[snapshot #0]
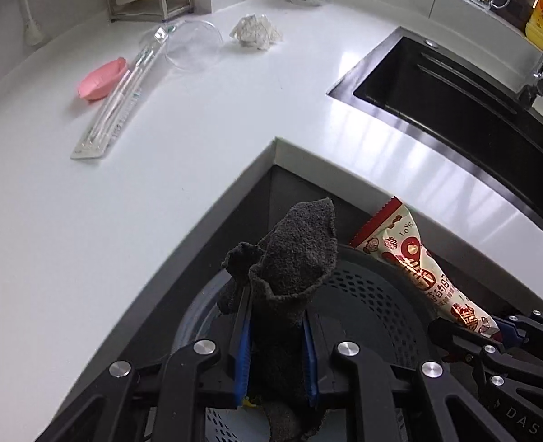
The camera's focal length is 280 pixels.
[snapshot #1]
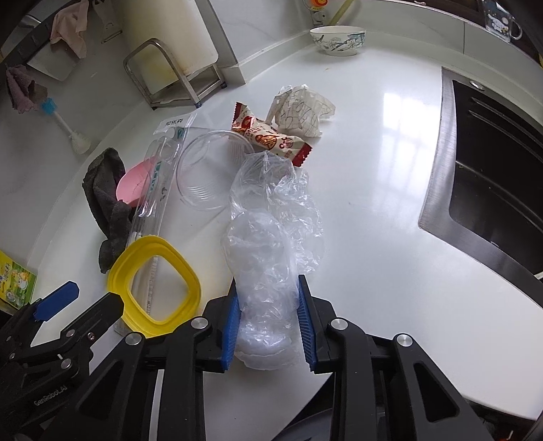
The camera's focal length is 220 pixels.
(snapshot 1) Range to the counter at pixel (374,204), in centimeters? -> about 15.8 centimeters
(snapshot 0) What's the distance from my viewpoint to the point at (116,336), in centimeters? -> about 16.0 centimeters
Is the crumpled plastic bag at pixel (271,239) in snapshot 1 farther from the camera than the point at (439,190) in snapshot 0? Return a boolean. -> false
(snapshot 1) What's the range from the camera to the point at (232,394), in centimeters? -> about 11.1 centimeters
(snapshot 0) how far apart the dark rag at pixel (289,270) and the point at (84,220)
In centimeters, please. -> about 18.5 centimeters
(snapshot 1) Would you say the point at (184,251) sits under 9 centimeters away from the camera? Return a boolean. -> false
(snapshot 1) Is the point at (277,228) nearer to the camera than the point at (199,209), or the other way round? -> the point at (277,228)
